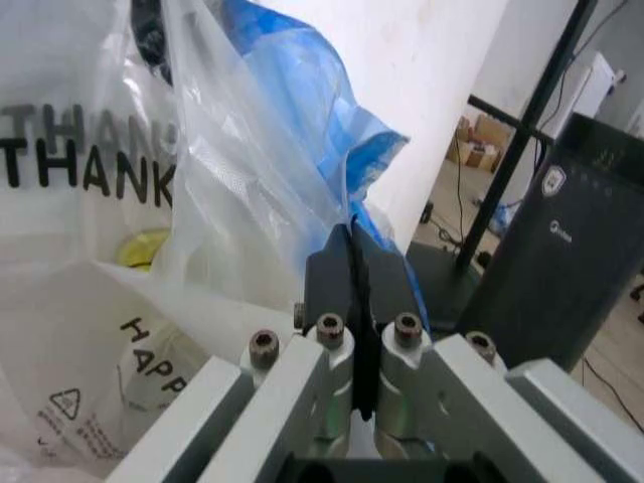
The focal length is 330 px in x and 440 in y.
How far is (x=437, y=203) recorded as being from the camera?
2.309 m

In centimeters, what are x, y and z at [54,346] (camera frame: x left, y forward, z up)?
(23.7, 28.9, -6.9)

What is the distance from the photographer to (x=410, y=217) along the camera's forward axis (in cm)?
63.9

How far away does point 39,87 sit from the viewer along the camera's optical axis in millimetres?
217

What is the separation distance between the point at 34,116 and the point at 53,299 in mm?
119

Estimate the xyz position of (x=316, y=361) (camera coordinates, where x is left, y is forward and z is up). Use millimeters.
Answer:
(1, 74, -20)

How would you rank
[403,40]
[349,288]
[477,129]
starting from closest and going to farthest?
1. [349,288]
2. [403,40]
3. [477,129]

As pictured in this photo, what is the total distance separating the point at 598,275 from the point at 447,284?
72.5 cm

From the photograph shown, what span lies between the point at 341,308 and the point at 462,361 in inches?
1.41

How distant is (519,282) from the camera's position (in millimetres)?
655

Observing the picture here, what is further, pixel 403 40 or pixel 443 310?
pixel 443 310

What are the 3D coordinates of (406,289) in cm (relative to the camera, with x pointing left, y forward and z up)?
(-2.7, 10.2, -1.1)

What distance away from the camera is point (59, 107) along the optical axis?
230 millimetres

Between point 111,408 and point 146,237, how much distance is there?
144 mm

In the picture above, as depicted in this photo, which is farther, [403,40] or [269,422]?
[403,40]

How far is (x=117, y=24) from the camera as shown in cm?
22.9

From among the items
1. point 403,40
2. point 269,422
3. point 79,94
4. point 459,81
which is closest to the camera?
point 269,422

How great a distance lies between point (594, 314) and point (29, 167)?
82.4 centimetres

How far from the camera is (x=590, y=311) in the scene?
605 mm

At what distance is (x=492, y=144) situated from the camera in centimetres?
337.5

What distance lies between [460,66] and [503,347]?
0.433 metres

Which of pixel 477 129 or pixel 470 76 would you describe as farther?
pixel 477 129

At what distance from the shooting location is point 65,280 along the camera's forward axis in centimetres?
27.6
